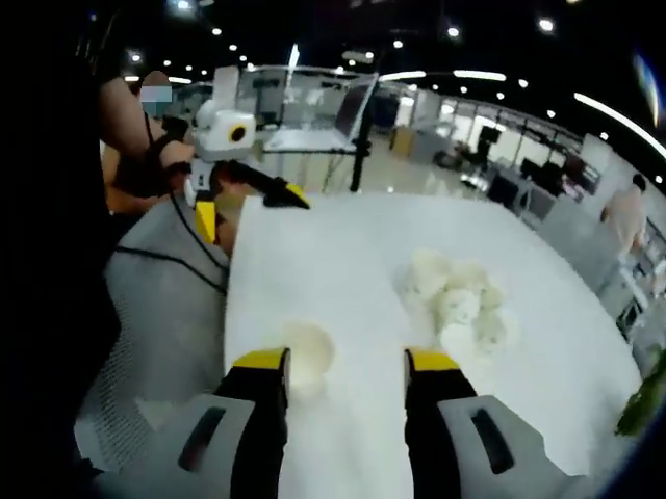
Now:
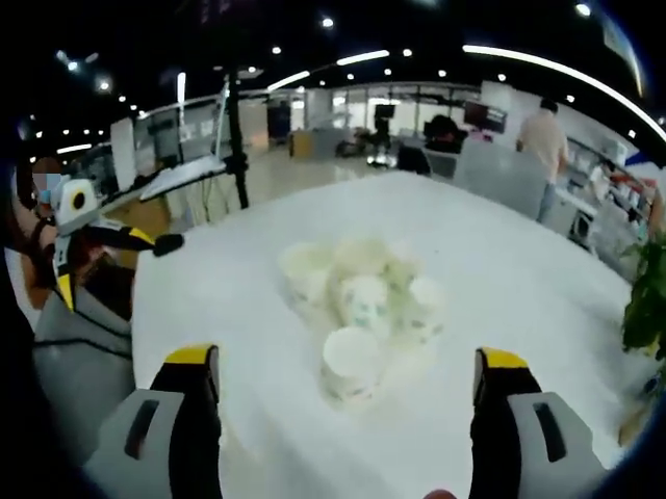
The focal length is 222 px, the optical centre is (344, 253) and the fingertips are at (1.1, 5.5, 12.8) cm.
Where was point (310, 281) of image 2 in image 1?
[430, 282]
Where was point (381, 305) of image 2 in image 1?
[474, 318]
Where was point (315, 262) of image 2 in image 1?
[439, 269]
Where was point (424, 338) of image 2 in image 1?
[491, 350]
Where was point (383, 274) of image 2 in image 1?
[479, 296]
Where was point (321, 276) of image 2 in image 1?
[439, 281]
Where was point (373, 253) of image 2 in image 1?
[478, 277]
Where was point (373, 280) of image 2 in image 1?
[473, 297]
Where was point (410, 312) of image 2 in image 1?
[489, 330]
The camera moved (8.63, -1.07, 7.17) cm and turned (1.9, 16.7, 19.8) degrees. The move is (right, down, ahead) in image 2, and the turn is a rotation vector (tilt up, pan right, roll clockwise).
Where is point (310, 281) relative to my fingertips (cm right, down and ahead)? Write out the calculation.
Match in image 1: (430, 282)
Lens distortion: too large to triangulate
Depth by eye ≈ 26.8 cm
Right of the camera = (x − centre x) × depth / focal length = (310 − 344) × 26.8 / 222 = -4.1 cm
Down from the camera = (y − centre y) × depth / focal length = (281 − 253) × 26.8 / 222 = 3.4 cm
Offset = (right, down, depth) − fingertips = (-4.1, 3.4, 26.8) − (1.1, 5.5, 12.8) = (-5.2, -2.1, 14.0) cm
If I closed now, would that point be between the fingertips? no
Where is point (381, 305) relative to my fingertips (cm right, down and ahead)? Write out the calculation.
Match in image 1: (474, 318)
Lens distortion: too large to triangulate
Depth by eye ≈ 25.2 cm
Right of the camera ≈ 4.3 cm
Down from the camera ≈ 6.1 cm
Offset = (right, down, depth) − fingertips = (4.3, 6.1, 25.2) − (1.1, 5.5, 12.8) = (3.2, 0.6, 12.4) cm
If I closed now, would that point be between the fingertips? no
